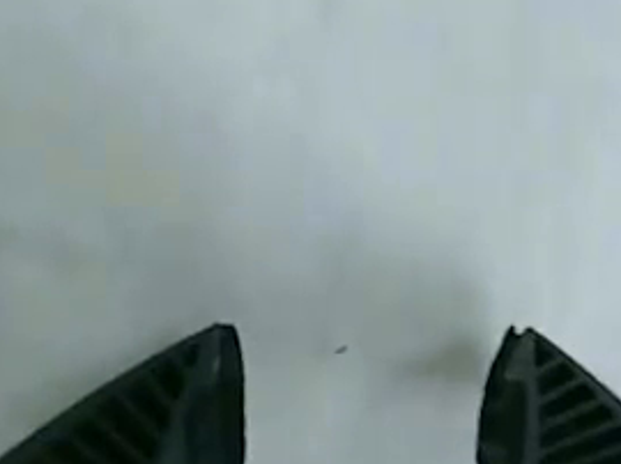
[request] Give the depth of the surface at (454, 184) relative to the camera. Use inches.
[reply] 5.8 in.
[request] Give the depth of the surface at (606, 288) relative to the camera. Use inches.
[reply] 6.1 in.
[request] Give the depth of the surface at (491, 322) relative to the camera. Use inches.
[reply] 6.0 in.
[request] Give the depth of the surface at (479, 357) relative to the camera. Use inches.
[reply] 6.0 in.
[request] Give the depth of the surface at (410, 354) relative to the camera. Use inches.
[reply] 5.9 in.
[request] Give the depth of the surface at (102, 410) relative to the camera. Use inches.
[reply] 4.4 in.
